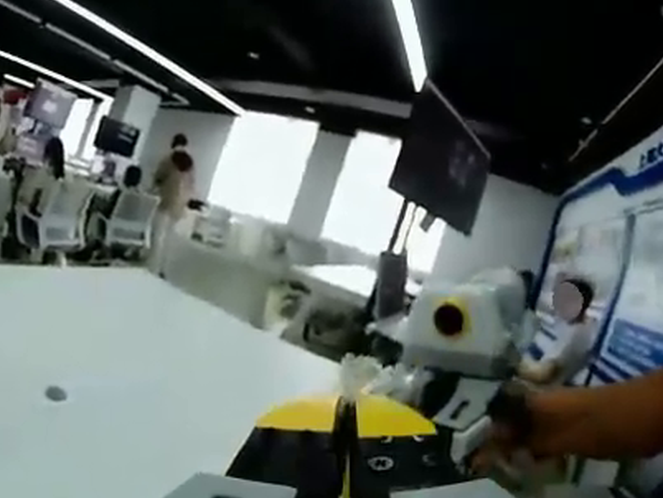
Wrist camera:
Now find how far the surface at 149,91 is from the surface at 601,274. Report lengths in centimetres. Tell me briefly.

The distance separating the surface at 601,274 and the surface at 149,91 is roughly 711.1 cm.

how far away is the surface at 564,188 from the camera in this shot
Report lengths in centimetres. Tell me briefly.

The surface at 564,188 appears at a camera distance of 385.9 cm.

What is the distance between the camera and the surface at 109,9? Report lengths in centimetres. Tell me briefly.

The range from the camera to the surface at 109,9 is 256.7 cm.

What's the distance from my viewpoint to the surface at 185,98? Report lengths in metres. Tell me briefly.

In this image, the depth of the surface at 185,98 is roughly 5.488 m.

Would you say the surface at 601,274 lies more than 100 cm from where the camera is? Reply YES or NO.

YES

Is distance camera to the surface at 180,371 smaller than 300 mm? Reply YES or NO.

NO

